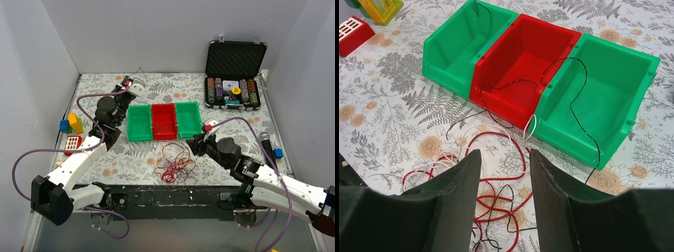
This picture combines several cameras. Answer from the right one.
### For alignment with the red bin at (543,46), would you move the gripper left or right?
right

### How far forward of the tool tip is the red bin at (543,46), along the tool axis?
roughly 11.4 inches

